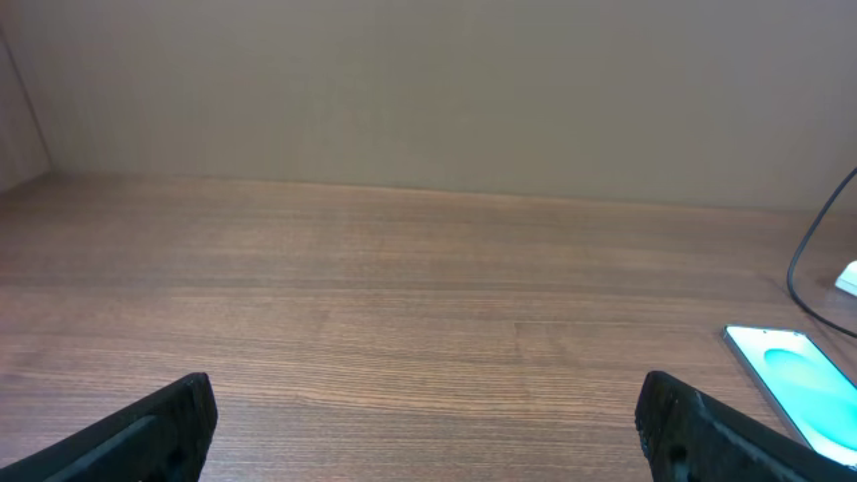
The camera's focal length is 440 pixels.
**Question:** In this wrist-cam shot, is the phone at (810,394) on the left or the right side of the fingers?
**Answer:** right

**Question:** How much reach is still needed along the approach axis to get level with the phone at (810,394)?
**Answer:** approx. 17.0 centimeters

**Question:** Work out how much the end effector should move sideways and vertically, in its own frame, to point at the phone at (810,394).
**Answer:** right 28.6 centimeters; down 17.2 centimeters

